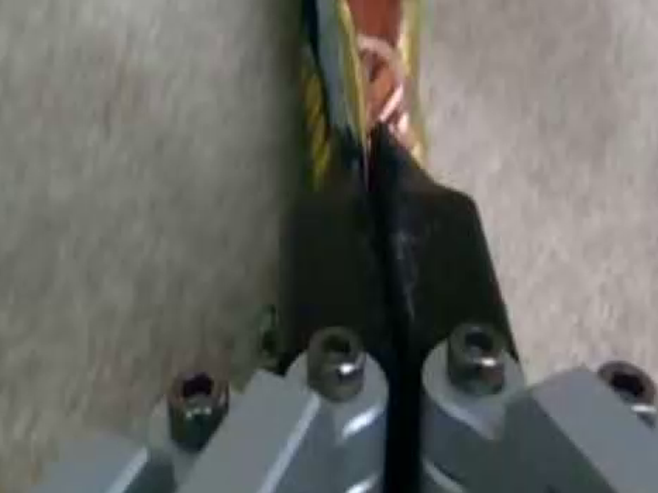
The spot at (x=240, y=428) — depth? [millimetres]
81 mm
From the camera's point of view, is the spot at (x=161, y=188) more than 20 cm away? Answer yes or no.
no
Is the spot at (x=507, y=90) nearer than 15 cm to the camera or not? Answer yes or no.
no
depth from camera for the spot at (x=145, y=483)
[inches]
3.2 in
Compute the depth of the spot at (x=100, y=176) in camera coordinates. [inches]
5.4 in
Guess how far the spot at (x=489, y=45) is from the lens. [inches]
9.1 in
